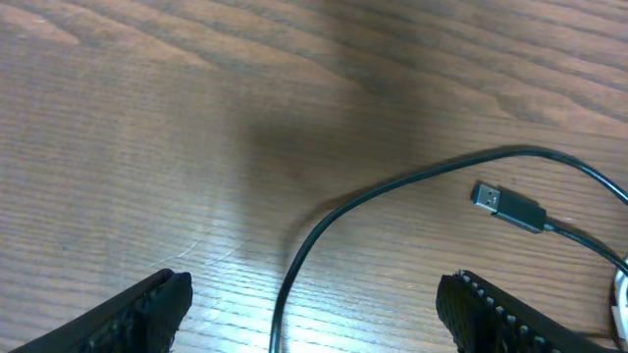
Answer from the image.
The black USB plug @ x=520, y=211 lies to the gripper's right.
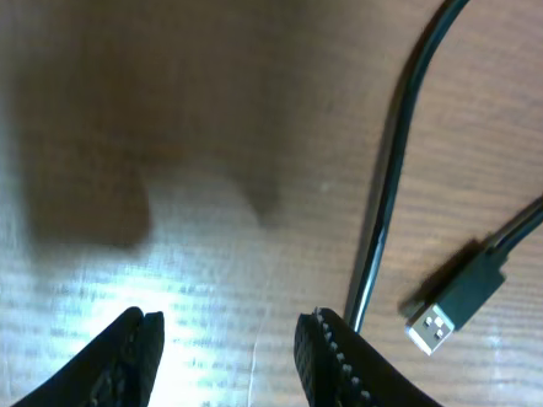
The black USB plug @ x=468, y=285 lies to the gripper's right.
